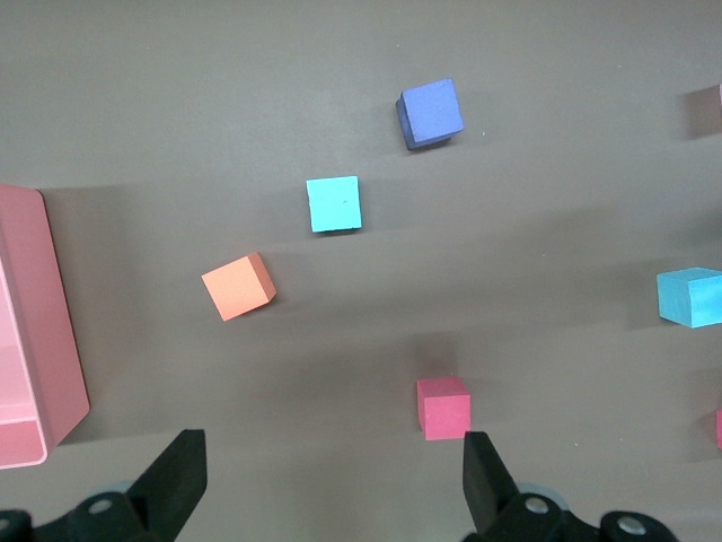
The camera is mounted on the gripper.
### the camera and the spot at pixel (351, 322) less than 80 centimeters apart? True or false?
True.

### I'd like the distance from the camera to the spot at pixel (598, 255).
58.9 centimeters.

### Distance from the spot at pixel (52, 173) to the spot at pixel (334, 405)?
46.7 centimeters.

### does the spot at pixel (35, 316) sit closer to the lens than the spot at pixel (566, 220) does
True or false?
True.

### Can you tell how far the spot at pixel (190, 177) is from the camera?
54.7 centimeters.

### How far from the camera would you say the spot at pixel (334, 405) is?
60.5 centimeters.

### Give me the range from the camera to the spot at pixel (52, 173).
53.8 centimeters.

